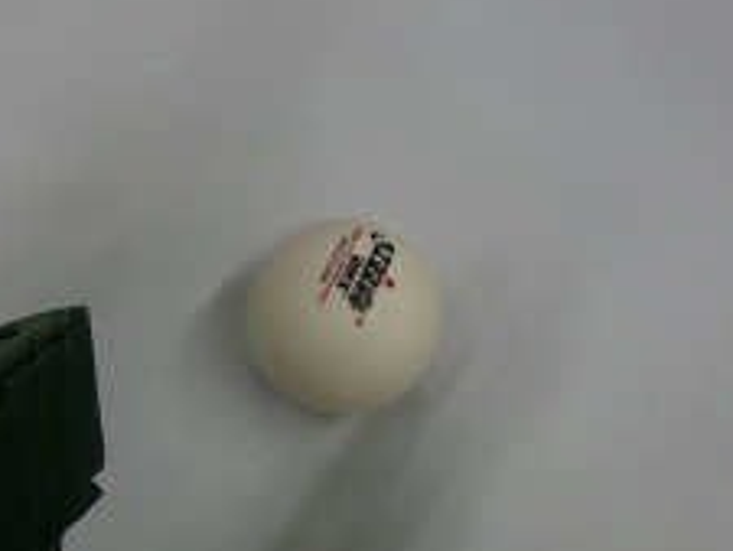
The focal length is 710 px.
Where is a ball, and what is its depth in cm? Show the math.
Pixel: (346, 314)
Opposite edges: (245, 317), (441, 317)
Apparent size = 441 - 245 = 196 px
Physical size: about 3.8 cm
Depth = focal length * physical size / apparent size = 710 * 3.8 / 196 = 13.8 cm
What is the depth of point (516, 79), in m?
0.20
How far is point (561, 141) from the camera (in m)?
0.20
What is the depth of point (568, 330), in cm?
17.6
